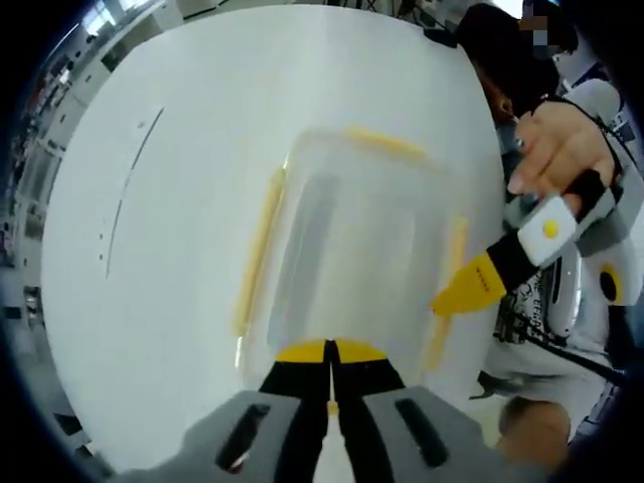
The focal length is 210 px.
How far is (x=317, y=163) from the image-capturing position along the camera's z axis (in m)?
0.220

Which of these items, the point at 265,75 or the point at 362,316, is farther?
the point at 265,75

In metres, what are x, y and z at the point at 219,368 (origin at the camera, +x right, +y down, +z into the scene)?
(-0.122, 0.145, 0.186)

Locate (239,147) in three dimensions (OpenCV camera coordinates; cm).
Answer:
(-10.3, -11.1, 21.9)

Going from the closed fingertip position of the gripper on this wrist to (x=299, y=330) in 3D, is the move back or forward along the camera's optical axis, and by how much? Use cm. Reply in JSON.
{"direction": "forward", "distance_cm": 7.3}

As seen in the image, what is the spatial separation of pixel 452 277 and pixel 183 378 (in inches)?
13.92

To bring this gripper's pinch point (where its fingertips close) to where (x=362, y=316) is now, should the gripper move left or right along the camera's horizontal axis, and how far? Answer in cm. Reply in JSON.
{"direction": "right", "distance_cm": 3.8}

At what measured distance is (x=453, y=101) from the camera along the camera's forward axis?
0.250 meters

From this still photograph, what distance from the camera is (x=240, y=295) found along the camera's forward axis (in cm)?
19.9

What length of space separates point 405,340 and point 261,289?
6.34 inches

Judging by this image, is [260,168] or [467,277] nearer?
[467,277]

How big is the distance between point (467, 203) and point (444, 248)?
7.2 cm

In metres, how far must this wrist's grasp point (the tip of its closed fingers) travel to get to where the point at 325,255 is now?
0.092

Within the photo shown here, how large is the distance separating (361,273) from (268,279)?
0.093m

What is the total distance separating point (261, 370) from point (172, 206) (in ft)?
0.710

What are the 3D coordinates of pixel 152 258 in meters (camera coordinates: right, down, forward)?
(-0.217, 0.021, 0.197)

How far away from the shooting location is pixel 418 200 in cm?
22.1

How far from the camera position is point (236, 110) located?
226 millimetres

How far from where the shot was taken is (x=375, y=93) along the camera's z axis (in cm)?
24.0

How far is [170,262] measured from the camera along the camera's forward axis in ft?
0.650

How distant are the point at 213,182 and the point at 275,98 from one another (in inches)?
5.48

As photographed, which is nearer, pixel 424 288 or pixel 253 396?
pixel 253 396

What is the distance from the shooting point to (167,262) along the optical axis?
7.79 inches

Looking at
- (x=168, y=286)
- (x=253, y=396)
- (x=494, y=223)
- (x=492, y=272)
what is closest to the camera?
(x=253, y=396)

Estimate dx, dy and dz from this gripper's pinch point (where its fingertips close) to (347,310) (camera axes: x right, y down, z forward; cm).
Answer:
(2.3, 1.8, 7.8)

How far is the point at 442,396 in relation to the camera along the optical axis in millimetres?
191

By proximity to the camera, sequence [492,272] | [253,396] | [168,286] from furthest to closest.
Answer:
[168,286]
[492,272]
[253,396]
